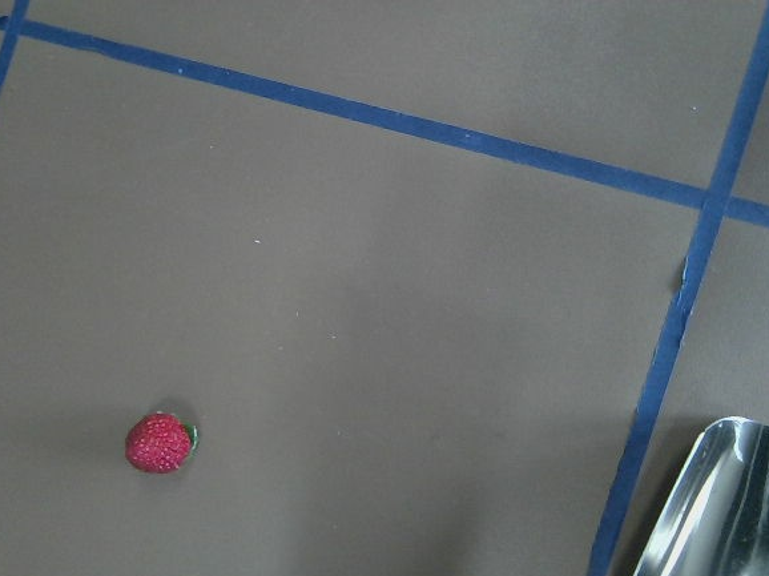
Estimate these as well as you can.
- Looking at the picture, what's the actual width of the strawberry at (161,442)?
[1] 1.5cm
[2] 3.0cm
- 2
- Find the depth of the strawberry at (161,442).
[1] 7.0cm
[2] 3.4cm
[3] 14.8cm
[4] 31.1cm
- 4
